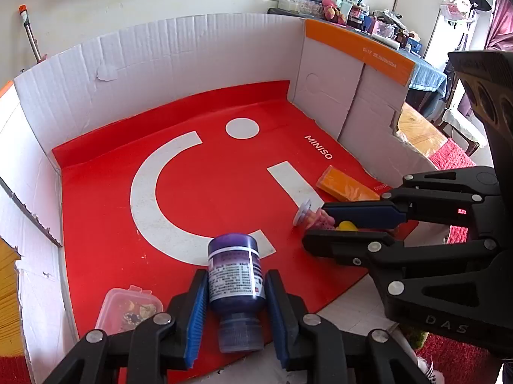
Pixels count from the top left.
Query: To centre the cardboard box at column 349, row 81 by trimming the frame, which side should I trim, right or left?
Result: left
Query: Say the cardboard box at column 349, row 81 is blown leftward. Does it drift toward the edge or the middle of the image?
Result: the middle
